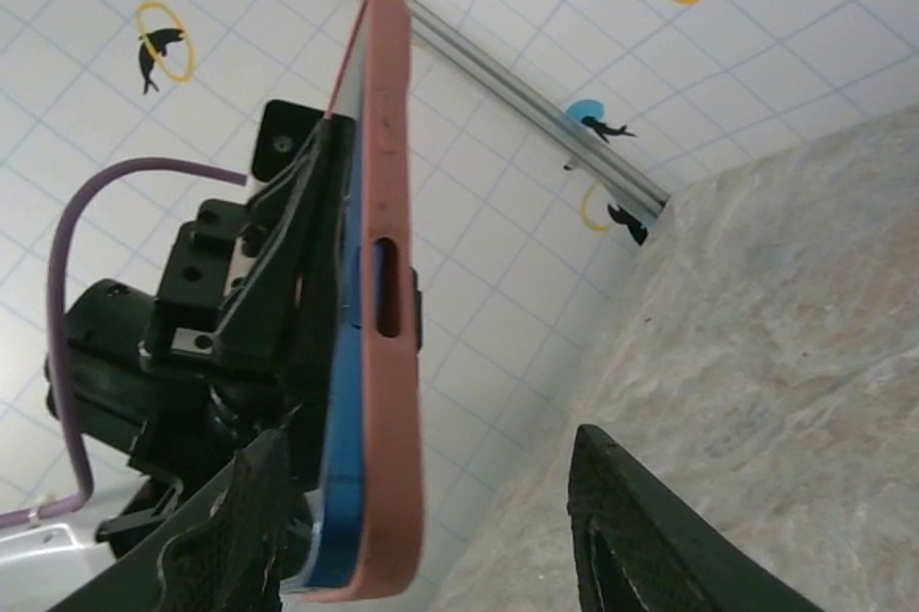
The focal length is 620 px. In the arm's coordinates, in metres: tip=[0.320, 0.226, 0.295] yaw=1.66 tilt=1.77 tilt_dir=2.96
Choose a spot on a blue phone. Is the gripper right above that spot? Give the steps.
Blue phone: at (337, 486)
Spot straight below the gripper: below the picture
Gap right in the picture ≈ -0.014 m
Gap up in the picture ≈ 0.004 m
Picture right, in the arm's axes = (cos(yaw), sin(yaw)) = (cos(1.66), sin(1.66)) = (-0.089, 0.996)
Picture up, in the arm's axes = (-sin(yaw), cos(yaw)) = (-0.996, -0.089)
Move = gap right * picture right + gap up * picture up = -0.014 * (-0.089, 0.996) + 0.004 * (-0.996, -0.089) = (-0.003, -0.014) m
Target = tip + move = (0.320, 0.226) + (-0.003, -0.014) = (0.317, 0.212) m
Distance to move = sqrt((-0.003)^2 + (-0.014)^2) = 0.014 m
Lined up (within 0.02 m)? 0.014 < 0.02, so yes
